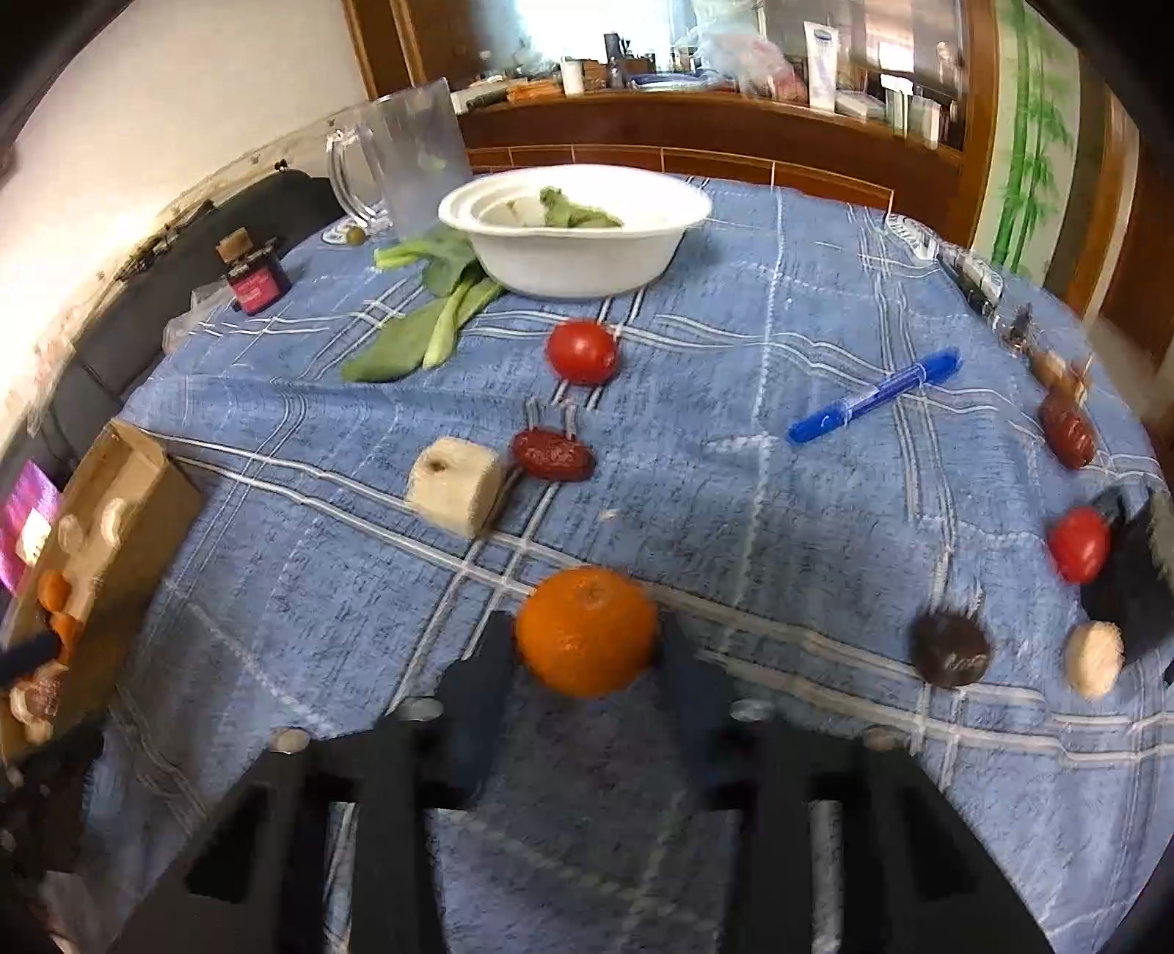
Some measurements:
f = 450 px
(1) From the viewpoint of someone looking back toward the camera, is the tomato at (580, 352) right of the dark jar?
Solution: no
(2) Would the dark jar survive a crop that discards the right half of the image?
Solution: yes
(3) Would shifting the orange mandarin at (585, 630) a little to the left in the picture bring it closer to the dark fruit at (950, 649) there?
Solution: no
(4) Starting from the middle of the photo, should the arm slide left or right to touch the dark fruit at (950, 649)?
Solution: right
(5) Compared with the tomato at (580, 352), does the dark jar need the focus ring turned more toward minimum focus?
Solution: no
